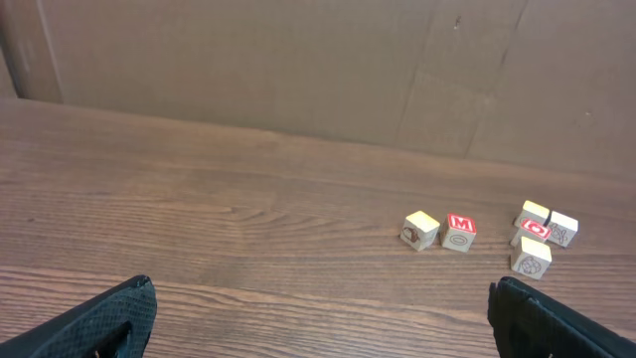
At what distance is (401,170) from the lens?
1.782 feet

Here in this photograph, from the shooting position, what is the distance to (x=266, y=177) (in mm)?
465

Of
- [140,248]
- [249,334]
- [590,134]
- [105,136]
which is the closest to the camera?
[249,334]

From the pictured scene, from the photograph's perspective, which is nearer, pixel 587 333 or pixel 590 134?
pixel 587 333

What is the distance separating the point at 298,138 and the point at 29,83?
0.535m

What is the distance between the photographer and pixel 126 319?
0.076 metres

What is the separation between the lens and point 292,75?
0.577 meters

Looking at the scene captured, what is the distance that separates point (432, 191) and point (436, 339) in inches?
10.28

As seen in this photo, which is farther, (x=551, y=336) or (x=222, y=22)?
(x=222, y=22)

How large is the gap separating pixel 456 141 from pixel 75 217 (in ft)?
2.005

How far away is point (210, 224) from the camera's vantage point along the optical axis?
364 mm

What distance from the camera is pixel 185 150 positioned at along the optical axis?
1.645ft

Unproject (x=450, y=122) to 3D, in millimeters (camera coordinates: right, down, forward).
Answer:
(248, -107, 608)

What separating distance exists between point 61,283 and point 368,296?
0.270 metres

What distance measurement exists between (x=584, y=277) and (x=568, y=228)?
0.213 ft

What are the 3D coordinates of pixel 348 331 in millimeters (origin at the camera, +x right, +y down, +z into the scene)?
(25, 128, 272)

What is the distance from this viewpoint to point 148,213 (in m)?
0.364

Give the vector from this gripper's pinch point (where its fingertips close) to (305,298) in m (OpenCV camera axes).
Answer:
(-0.012, 0.075, 0.200)

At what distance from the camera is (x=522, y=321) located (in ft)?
0.249

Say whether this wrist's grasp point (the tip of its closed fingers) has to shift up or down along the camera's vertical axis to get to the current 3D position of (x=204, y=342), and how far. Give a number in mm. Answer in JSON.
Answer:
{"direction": "down", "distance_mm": 92}

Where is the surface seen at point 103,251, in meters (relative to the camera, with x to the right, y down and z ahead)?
(-0.208, 0.069, 0.309)

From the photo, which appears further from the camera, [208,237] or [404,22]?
[404,22]

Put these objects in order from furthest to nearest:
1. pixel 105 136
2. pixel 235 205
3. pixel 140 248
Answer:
pixel 105 136 > pixel 235 205 > pixel 140 248

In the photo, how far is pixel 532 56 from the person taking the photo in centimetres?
54.6

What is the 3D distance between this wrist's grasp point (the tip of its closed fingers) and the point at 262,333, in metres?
0.193

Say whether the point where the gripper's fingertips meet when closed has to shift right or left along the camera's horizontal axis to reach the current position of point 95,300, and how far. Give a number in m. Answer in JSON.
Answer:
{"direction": "left", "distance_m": 0.049}

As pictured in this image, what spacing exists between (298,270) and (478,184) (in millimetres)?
369
